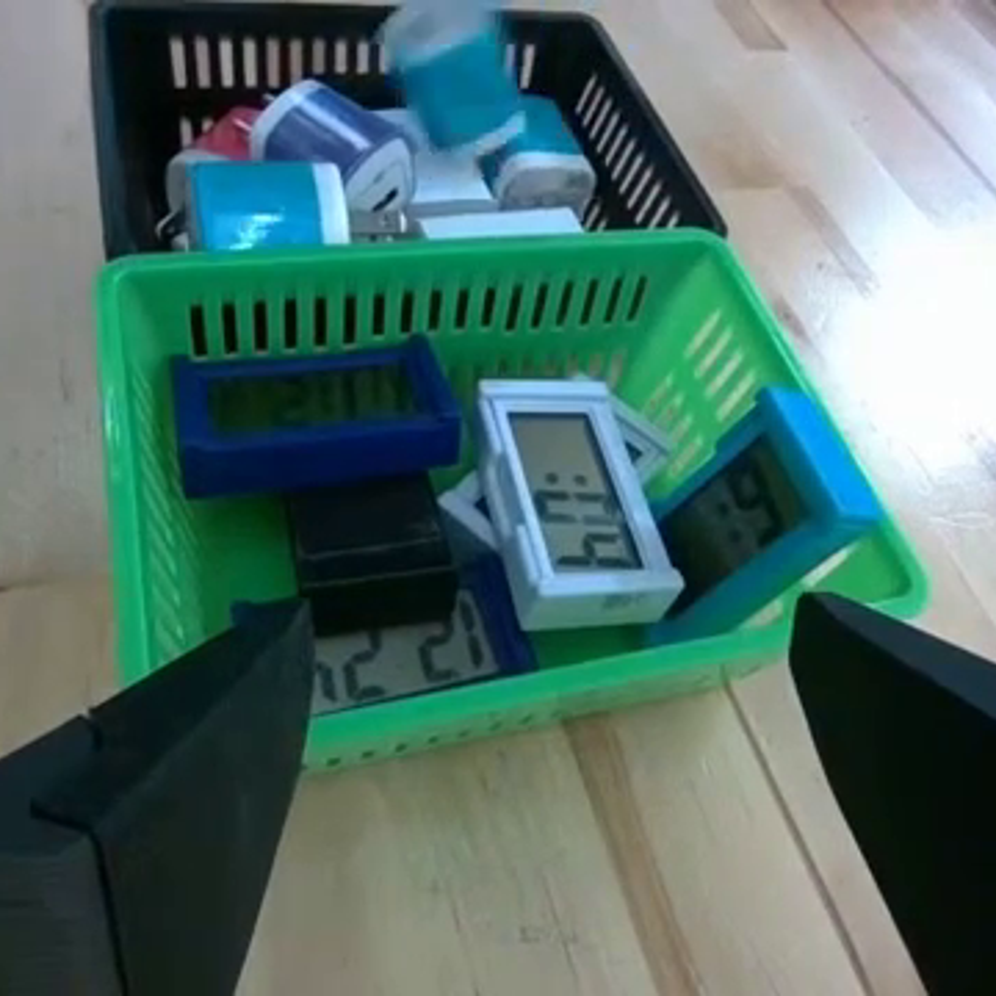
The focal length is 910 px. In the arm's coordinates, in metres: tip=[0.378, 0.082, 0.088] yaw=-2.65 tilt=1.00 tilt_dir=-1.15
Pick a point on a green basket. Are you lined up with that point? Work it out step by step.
Green basket: pixel (444, 557)
Where the gripper would land, going straight down: (484, 862)
Error right in the image ≈ -0.012 m
Error up in the image ≈ 0.053 m
Image right, in the arm's axes = (cos(yaw), sin(yaw)) = (cos(-2.65), sin(-2.65)) = (-0.882, -0.472)
Image up, in the arm's axes = (-sin(yaw), cos(yaw)) = (0.472, -0.882)
Move = error right * image right + error up * image up = -0.012 * (-0.882, -0.472) + 0.053 * (0.472, -0.882) = (0.036, -0.041) m
Target = tip + move = (0.378, 0.082) + (0.036, -0.041) = (0.414, 0.041) m
Distance to move = sqrt(0.036^2 + (-0.041)^2) = 0.055 m
Lined up (within 0.02 m)? 0.055 >= 0.02, so no
